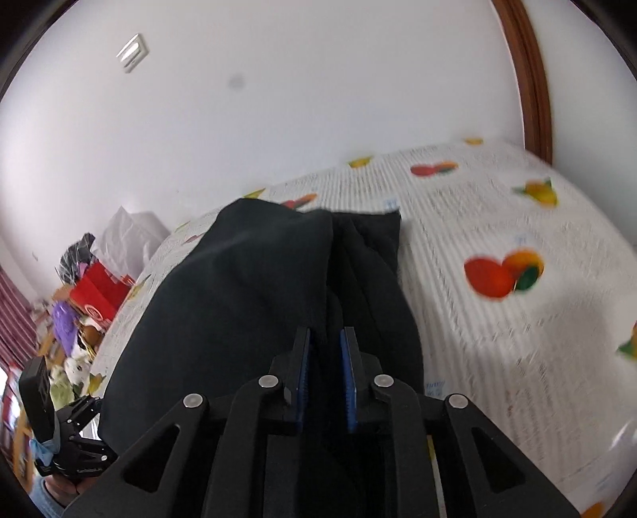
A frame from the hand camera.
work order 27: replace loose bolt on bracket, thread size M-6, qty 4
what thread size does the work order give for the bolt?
M-6
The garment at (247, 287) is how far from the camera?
~18.1 cm
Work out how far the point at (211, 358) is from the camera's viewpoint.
~15.4 cm
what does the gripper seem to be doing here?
handling or folding black fabric
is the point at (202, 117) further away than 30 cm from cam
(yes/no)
Yes
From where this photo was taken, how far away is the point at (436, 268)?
~20.8 cm
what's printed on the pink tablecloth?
the cloth is actually white, and it has colourful fruit and lines of text printed on it.
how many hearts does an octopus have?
an octopus has three hearts.
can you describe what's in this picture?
a gripper is at a piece of black fabric on a white cloth printed with fruit, with bags and other items piled up in the background on the left.
